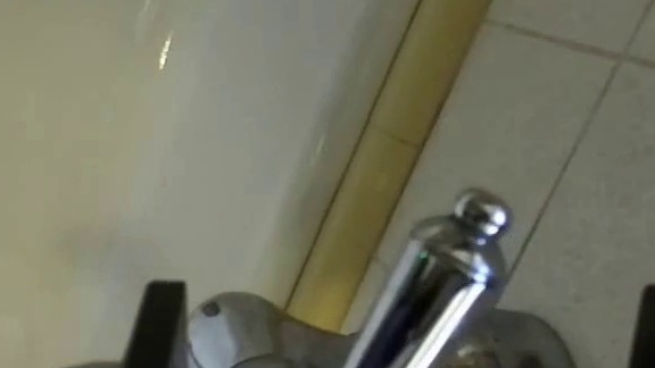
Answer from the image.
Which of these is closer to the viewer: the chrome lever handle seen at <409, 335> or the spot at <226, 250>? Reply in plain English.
The chrome lever handle seen at <409, 335>.
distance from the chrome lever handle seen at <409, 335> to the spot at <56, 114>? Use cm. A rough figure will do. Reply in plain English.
Approximately 37 centimeters.
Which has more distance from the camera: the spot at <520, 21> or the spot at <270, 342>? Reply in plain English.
The spot at <520, 21> lies farther out.
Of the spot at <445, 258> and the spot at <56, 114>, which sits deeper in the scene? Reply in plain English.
The spot at <56, 114> is further away.
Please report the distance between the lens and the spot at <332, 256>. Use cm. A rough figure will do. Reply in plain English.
It's about 38 centimeters away.
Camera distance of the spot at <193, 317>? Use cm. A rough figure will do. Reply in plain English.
It's about 23 centimeters away.
